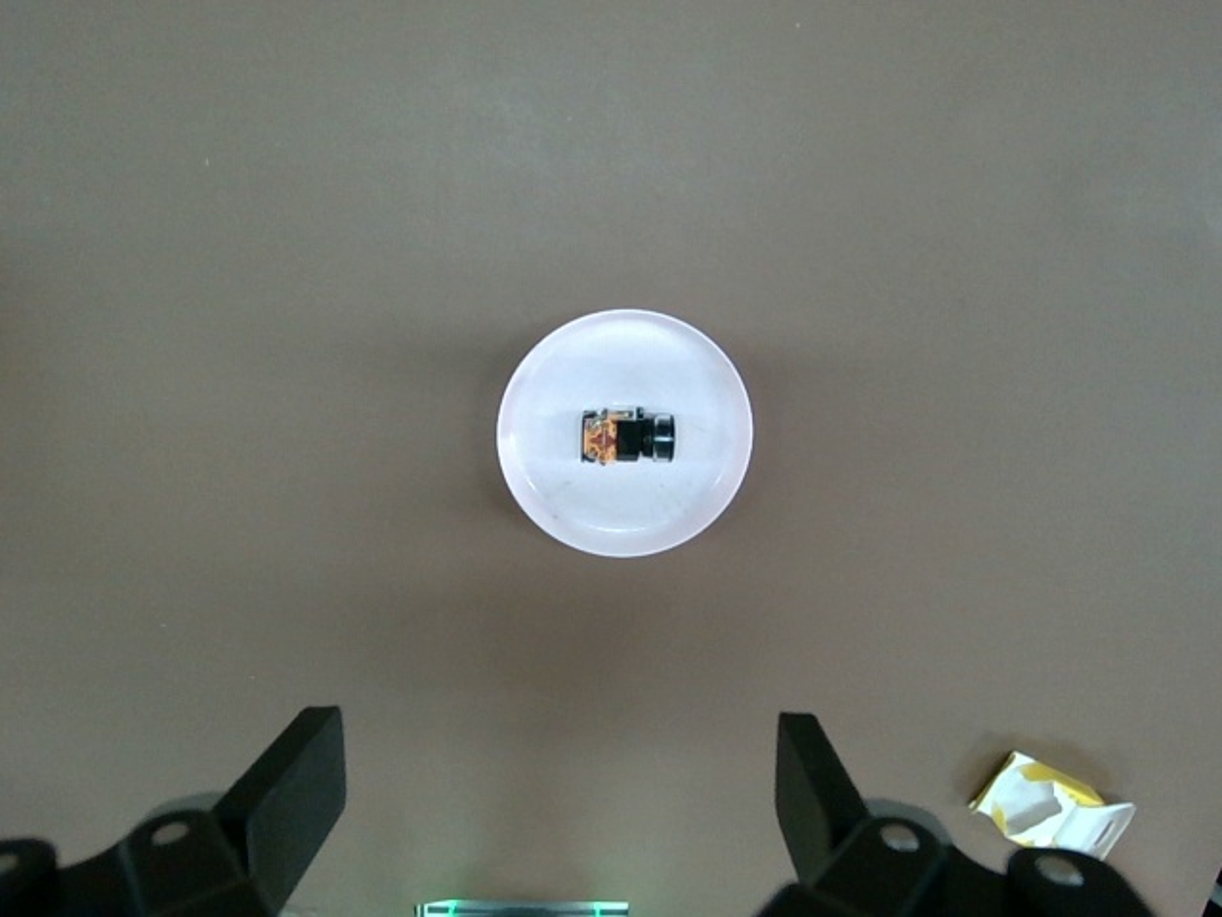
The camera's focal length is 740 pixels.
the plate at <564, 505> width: 18.6 cm
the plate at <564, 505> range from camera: 56.0 cm
